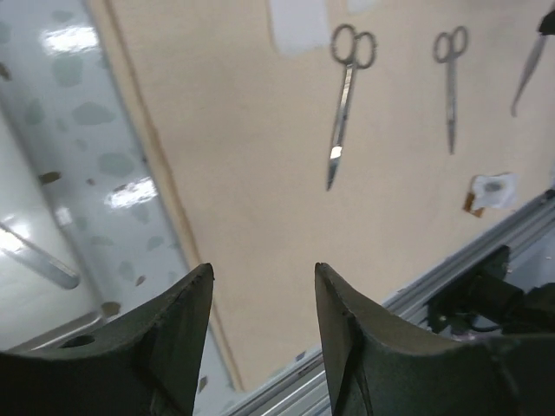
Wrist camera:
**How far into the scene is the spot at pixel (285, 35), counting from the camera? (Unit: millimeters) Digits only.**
244

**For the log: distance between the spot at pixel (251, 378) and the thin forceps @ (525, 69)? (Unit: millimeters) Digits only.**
501

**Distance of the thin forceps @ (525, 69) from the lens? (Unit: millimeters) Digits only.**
432

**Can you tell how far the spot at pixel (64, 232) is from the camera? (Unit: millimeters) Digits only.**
211

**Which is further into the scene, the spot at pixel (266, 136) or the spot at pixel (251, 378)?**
spot at pixel (251, 378)

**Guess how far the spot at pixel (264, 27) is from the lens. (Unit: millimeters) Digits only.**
234

